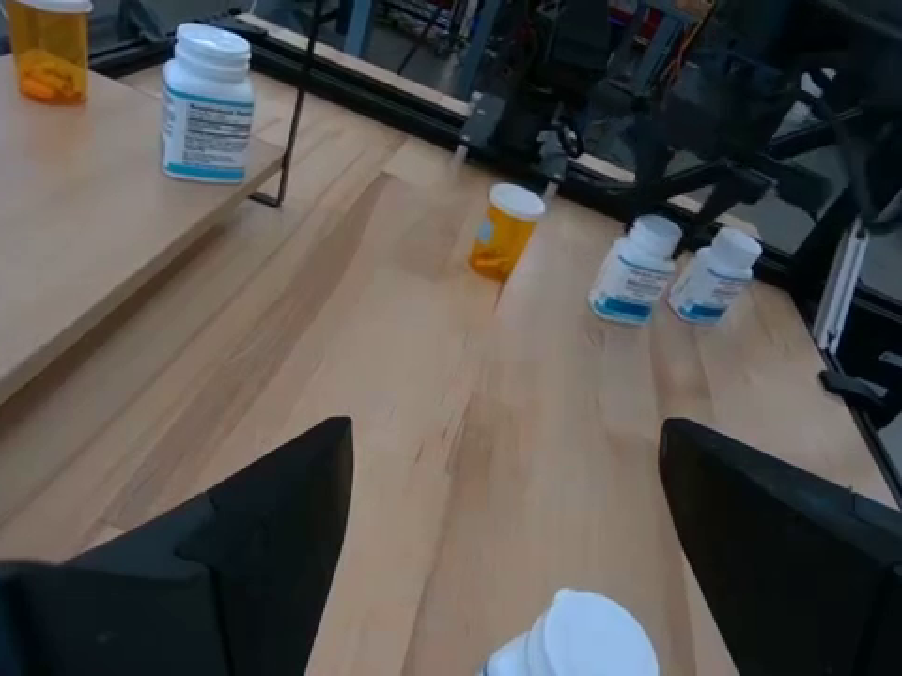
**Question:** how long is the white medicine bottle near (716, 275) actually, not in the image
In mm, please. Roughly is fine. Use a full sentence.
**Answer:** In the real world, the longest dimension of the white medicine bottle near (716, 275) is about 89 mm.

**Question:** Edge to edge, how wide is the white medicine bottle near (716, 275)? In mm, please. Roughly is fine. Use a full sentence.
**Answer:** The width of the white medicine bottle near (716, 275) is 50 mm.

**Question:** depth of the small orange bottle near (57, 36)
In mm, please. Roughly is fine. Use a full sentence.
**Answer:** The small orange bottle near (57, 36) sits 367 mm from the camera.

